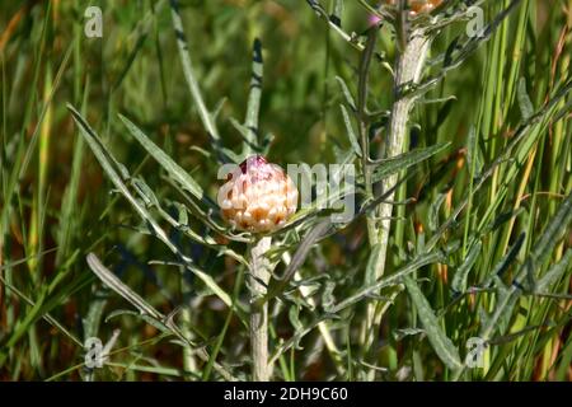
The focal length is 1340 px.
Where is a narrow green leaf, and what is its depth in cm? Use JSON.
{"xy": [351, 131], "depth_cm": 52.1}
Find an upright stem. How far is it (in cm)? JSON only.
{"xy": [393, 149], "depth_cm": 53.0}
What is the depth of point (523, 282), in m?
0.489
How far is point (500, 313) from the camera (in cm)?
49.6
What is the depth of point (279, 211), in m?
0.502
